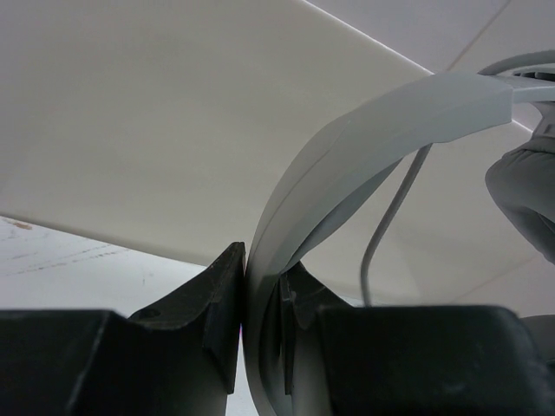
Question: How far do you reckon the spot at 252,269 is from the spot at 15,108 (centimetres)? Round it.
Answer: Close to 52 centimetres.

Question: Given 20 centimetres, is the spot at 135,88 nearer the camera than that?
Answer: No

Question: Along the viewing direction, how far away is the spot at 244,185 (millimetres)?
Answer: Its depth is about 585 millimetres.

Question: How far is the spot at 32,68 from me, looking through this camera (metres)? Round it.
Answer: 0.42 metres or so.

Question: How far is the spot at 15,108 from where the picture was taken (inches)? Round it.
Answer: 18 inches, roughly.

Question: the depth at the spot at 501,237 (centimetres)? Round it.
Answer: Roughly 75 centimetres from the viewpoint.

